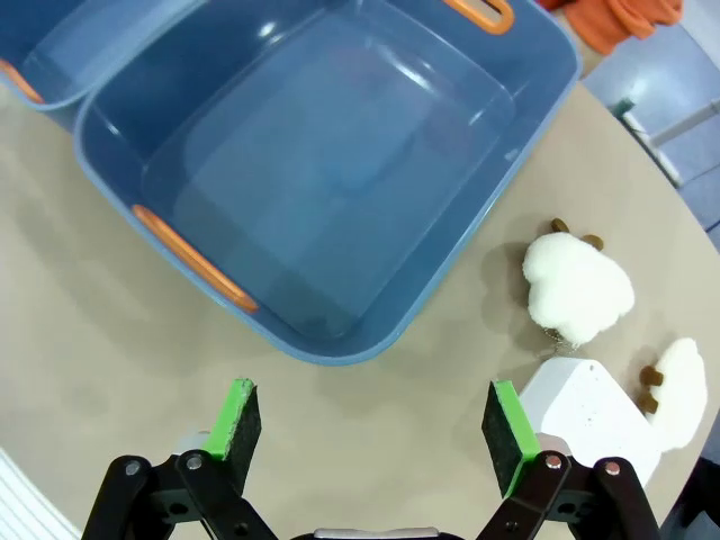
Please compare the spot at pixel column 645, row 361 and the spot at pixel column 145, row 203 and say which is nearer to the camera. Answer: Looking at the spot at pixel column 645, row 361 and the spot at pixel column 145, row 203, what sits nearer the lens is the spot at pixel column 145, row 203.
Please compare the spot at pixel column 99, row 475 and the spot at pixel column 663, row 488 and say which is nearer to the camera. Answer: Looking at the spot at pixel column 99, row 475 and the spot at pixel column 663, row 488, what sits nearer the lens is the spot at pixel column 99, row 475.
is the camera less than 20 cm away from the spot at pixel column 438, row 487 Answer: no
